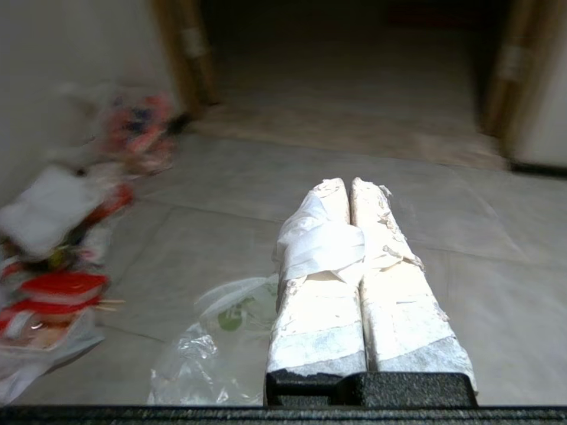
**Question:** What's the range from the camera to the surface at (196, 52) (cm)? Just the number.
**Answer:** 145.3

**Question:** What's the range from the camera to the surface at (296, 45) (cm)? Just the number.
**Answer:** 201.1

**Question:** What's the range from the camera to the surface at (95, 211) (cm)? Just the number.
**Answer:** 109.4

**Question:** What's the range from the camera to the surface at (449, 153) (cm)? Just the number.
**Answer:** 124.3

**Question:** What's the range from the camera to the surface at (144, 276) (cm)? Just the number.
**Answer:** 102.9

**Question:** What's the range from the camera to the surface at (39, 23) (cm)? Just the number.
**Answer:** 111.9

